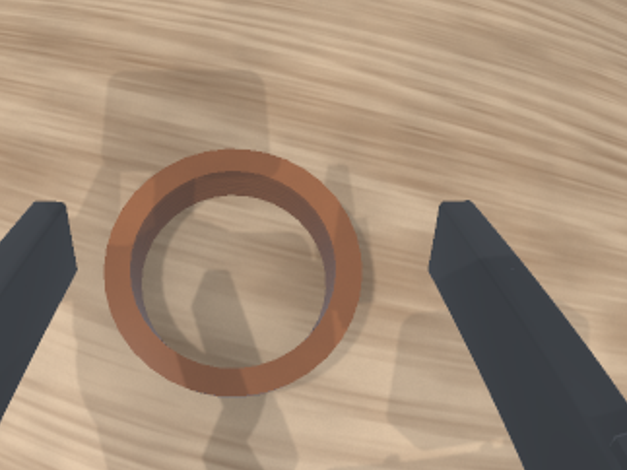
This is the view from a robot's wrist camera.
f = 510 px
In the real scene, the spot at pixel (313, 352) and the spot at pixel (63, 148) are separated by 15 cm, point to point.
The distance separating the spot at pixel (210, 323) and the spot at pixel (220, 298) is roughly 1 cm.
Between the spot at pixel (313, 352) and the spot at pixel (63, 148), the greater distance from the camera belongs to the spot at pixel (63, 148).
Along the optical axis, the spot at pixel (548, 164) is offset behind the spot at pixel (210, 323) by 5 cm.
